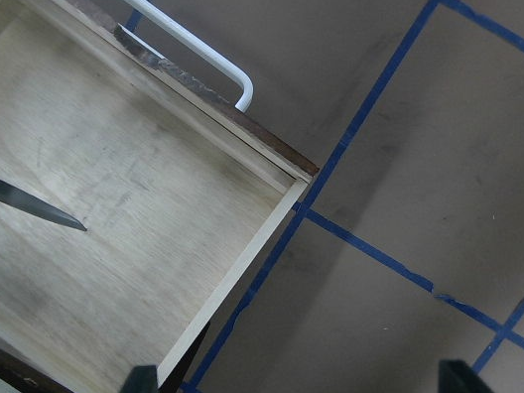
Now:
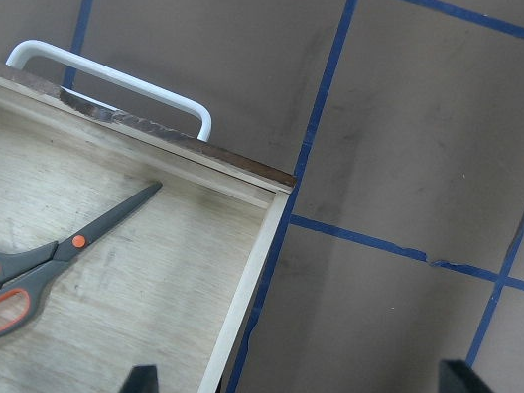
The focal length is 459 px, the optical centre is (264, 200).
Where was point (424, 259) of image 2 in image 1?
[430, 289]
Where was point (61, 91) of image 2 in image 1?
[116, 27]
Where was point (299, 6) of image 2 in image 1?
[371, 5]
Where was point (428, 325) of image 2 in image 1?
[416, 355]
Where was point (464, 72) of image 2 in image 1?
[522, 113]
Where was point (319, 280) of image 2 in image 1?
[319, 280]
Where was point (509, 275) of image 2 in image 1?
[513, 329]
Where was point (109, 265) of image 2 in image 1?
[120, 207]
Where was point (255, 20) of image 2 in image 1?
[324, 8]
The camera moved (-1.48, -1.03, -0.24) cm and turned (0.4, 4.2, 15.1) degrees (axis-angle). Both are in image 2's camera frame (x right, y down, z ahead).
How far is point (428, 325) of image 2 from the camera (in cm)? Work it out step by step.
Same point in image 1: (416, 355)
Lens distortion: small
Corrected for the turn = (416, 355) rotated by (-0.4, -4.2, -15.1) degrees = (415, 315)
Parallax in x = 415 - 428 = -13 px
Pixels from centre = 415 - 264 = 151 px
Depth = (focal length × move right - pixels from centre × move ahead) / parallax = (459 × (-1.48) - 151 × (-0.24)) / (-13) = (-679.32 - (-36.24)) / (-13) = -643.08 / (-13) = 49.5 cm
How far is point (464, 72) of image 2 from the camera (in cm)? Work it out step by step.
Same point in image 1: (522, 113)
Lens distortion: small
Corrected for the turn = (522, 113) rotated by (-0.4, -4.2, -15.1) degrees = (450, 62)
Parallax in x = 450 - 464 = -14 px
Pixels from centre = 450 - 264 = 186 px
Depth = (focal length × move right - pixels from centre × move ahead) / parallax = (459 × (-1.48) - 186 × (-0.24)) / (-14) = (-679.32 - (-44.64)) / (-14) = -634.68 / (-14) = 45.3 cm
